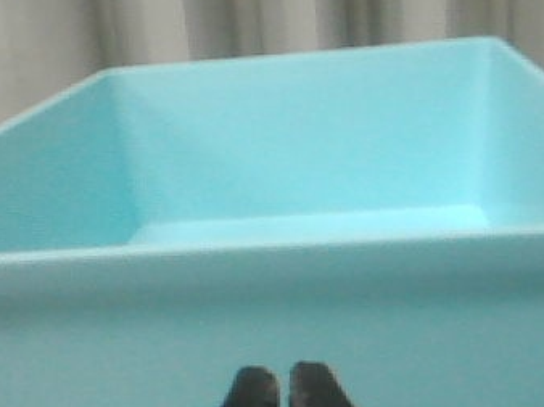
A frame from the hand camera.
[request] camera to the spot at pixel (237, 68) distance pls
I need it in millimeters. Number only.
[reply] 475
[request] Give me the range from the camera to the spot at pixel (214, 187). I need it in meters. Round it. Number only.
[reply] 0.50
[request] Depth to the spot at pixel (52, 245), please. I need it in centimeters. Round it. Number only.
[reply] 37
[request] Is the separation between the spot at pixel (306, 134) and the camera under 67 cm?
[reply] Yes
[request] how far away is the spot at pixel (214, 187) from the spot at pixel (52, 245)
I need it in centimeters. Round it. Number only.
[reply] 15
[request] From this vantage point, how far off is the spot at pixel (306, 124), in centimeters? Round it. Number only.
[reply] 48
